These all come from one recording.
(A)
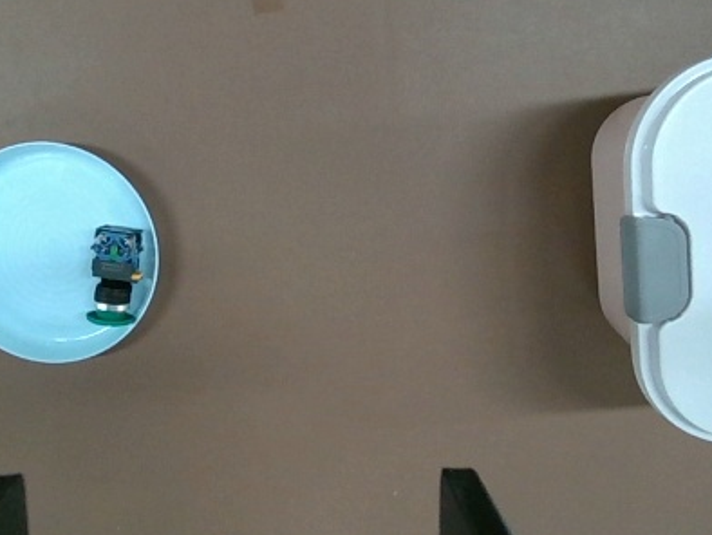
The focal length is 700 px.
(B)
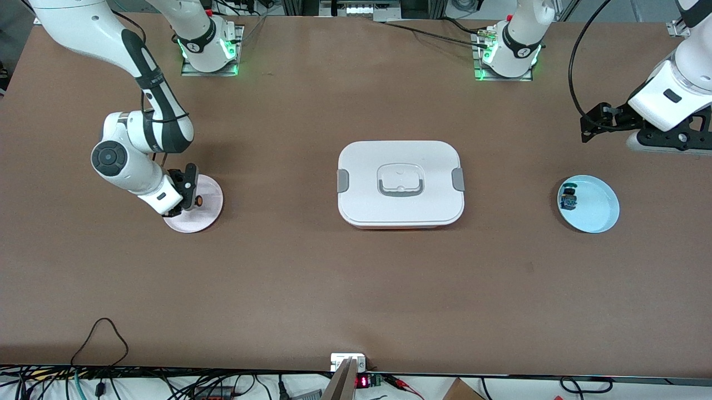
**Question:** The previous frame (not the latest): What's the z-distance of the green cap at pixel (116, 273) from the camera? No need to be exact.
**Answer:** about 21 inches

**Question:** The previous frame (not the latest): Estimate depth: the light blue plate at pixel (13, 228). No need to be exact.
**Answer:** about 22 inches

